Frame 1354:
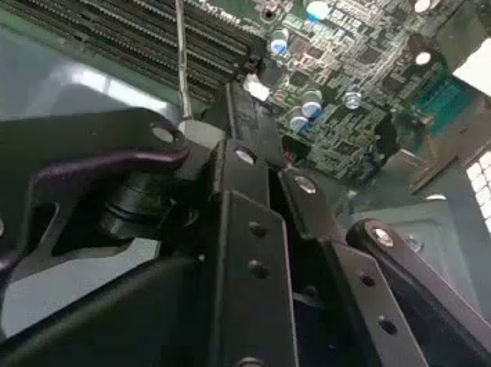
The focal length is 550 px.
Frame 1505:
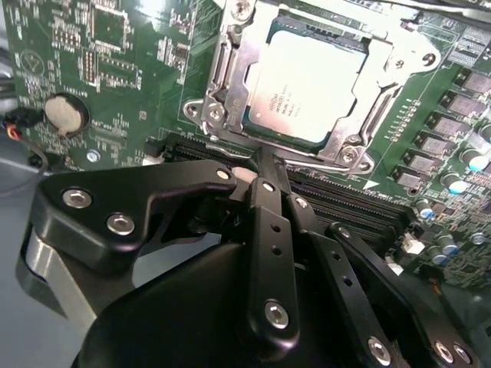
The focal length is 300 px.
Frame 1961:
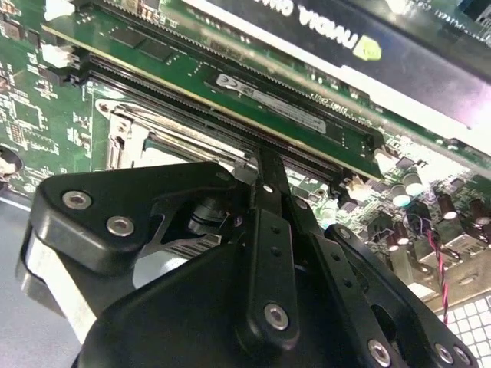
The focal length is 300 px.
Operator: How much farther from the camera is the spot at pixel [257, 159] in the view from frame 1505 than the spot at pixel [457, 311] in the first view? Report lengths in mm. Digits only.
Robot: 38
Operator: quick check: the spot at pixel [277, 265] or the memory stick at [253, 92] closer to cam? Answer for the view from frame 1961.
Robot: spot at pixel [277, 265]
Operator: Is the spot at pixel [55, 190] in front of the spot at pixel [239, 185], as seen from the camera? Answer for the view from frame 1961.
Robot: yes
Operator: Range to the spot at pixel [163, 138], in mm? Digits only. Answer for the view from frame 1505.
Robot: 169
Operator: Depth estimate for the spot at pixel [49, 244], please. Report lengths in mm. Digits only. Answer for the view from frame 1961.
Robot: 69
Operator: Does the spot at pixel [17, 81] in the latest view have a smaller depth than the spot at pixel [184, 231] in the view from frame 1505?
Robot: no
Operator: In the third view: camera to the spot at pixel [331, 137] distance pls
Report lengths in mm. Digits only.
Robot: 124
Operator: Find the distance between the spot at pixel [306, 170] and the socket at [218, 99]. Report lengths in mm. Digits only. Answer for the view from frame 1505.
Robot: 62
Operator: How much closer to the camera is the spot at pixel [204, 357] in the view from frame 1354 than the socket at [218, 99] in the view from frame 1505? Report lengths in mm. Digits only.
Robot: 81
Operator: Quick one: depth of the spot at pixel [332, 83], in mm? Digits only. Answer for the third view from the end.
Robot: 231
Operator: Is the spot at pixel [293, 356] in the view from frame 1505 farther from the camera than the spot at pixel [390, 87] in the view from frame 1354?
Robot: no
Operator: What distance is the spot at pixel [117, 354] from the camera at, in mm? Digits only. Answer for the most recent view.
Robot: 50
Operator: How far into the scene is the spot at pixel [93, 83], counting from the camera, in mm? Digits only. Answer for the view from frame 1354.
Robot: 227
